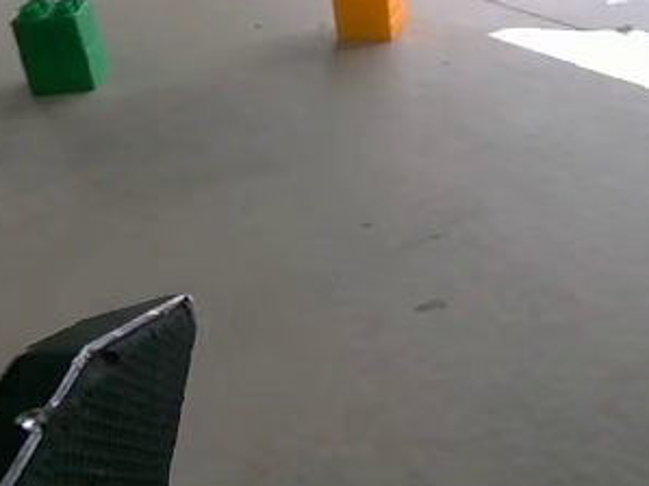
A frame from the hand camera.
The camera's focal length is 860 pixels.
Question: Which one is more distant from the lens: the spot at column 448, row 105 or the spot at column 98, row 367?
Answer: The spot at column 448, row 105 is the farther one.

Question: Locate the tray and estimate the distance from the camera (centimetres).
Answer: I can't see the tray here.

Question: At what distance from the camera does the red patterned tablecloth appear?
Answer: I can't tell, because I don't see any red patterned tablecloth.

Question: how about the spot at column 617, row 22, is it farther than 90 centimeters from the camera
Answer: no

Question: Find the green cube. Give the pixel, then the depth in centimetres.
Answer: column 59, row 46, 41.5 centimeters

